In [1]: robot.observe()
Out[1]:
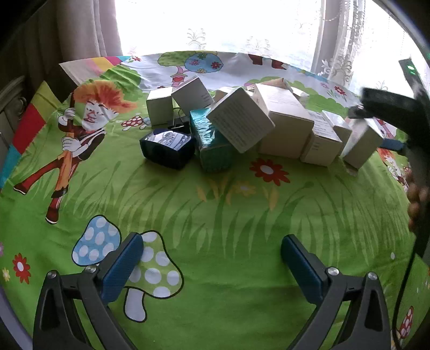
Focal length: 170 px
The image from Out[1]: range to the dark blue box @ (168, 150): 14.4 cm
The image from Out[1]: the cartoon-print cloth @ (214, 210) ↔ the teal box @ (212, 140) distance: 5.8 cm
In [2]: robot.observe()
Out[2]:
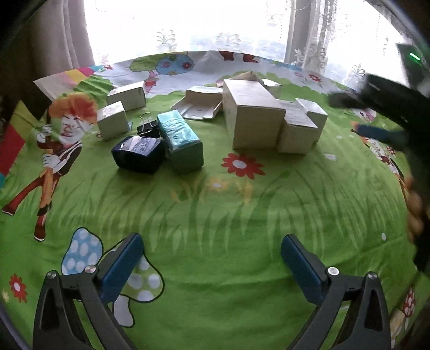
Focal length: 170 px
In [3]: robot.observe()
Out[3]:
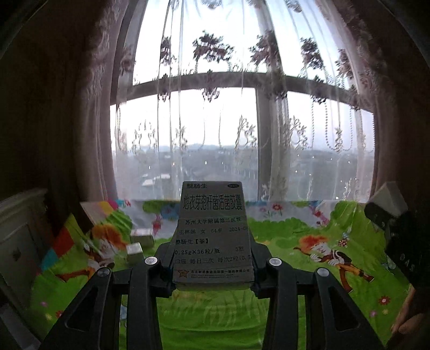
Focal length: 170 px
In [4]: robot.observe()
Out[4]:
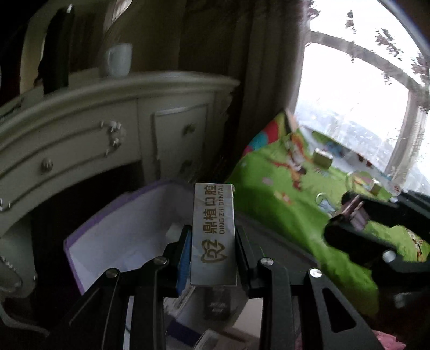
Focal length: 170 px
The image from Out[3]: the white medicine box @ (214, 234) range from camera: 8.9 cm
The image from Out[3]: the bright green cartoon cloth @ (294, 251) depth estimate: 37.9 cm
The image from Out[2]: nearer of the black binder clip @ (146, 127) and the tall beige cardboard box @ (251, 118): the tall beige cardboard box
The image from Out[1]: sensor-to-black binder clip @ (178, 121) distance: 18.4 cm
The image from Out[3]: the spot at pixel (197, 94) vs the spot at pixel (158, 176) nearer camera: the spot at pixel (197, 94)
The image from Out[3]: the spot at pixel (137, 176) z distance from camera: 66.4 cm
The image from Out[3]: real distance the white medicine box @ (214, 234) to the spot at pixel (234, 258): 1.8 cm
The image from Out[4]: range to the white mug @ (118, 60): 25.2 cm
